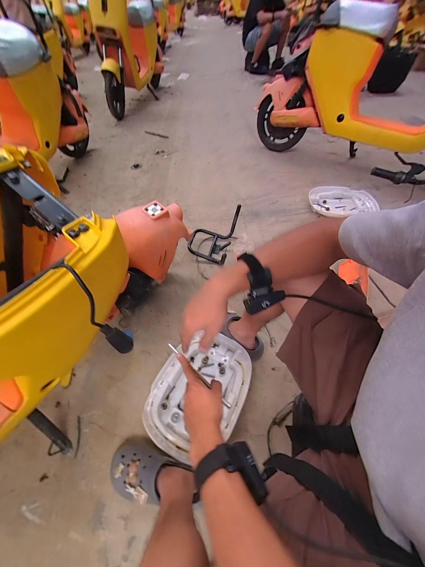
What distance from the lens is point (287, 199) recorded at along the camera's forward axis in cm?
130.2

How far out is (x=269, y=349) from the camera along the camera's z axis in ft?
2.479

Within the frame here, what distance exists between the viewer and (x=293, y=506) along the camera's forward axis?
29.8cm

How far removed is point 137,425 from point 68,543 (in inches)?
10.20

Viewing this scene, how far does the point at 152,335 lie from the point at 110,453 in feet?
1.170

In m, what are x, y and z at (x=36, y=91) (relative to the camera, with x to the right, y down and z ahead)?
(-0.892, -0.972, 1.062)

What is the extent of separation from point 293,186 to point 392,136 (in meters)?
0.564

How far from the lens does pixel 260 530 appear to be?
8.25 inches

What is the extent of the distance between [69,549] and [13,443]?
315mm

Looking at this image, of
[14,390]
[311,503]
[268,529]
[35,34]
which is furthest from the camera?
[35,34]

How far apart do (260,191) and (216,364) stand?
1.163 meters

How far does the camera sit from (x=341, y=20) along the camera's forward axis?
1.094 meters

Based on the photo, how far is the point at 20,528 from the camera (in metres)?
0.518

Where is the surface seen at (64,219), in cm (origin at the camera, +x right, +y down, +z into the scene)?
(-22.6, -9.8, 32.0)

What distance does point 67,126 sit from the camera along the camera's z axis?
139.8 centimetres

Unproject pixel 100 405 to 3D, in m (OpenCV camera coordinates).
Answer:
(-0.358, 0.389, 0.668)

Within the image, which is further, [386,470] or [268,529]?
[386,470]

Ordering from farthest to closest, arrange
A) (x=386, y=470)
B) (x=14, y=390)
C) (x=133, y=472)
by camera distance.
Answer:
1. (x=133, y=472)
2. (x=14, y=390)
3. (x=386, y=470)

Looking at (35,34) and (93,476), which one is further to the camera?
(35,34)

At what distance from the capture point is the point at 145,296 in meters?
0.690

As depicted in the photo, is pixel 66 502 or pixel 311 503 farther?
pixel 66 502

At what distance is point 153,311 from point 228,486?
2.205ft

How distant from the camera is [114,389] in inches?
27.42
